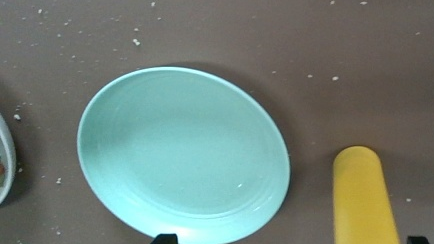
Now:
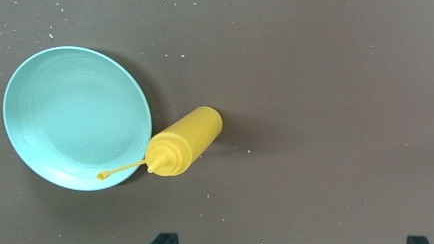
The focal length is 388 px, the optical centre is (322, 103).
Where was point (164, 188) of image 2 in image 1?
[287, 238]
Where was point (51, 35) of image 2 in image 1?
[136, 41]
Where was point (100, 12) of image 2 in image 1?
[212, 9]
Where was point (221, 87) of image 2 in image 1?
[384, 121]
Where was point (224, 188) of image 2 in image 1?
hidden
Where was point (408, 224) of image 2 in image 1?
out of view
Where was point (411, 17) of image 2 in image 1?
out of view
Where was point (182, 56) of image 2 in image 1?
[333, 78]
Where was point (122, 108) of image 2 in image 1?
[241, 144]
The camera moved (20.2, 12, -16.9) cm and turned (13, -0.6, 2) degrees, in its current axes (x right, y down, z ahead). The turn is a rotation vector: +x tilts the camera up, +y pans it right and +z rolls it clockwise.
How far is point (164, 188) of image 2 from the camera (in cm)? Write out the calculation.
In image 1: (287, 238)
Lens distortion: small
Without the rotation = (287, 238) rotated by (-13, 0.6, -2) degrees = (294, 348)
Disparity in y = 348 − 188 = 160 px
Pixels from centre = 348 − 103 = 245 px
Depth = (focal length × move down − pixels from centre × move ahead) / disparity = (388 × 12 − 245 × (-16.9)) / 160 = (4656 − (-4140.5)) / 160 = 8796.5 / 160 = 55.0 cm
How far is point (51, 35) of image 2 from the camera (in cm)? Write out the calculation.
In image 1: (136, 41)
Lens distortion: small
Without the rotation = (136, 41) rotated by (-13, 0.6, -2) degrees = (142, 136)
Disparity in y = 136 − 35 = 101 px
Pixels from centre = 136 − 103 = 33 px
Depth = (focal length × move down − pixels from centre × move ahead) / disparity = (388 × 12 − 33 × (-16.9)) / 101 = (4656 − (-557.7)) / 101 = 5213.7 / 101 = 51.6 cm
